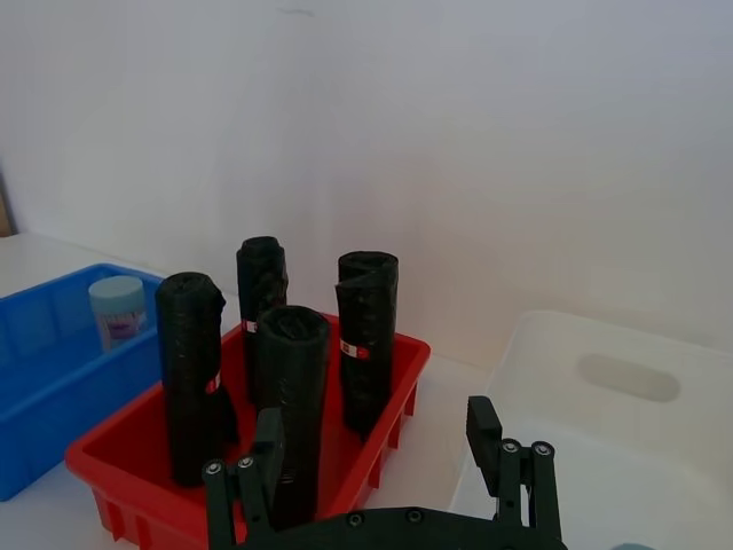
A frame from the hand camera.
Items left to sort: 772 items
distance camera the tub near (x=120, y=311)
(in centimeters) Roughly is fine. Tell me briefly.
Looks like 45 cm.
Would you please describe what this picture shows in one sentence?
A black gripper reaches toward a red tray holding four upright black rolls, with a blue tray to the left and a white bin to the right, all in front of a plain pale wall.
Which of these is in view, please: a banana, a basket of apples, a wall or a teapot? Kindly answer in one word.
Wall
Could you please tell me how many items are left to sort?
772 items
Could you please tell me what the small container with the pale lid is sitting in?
It is sitting in the blue tray on the left.
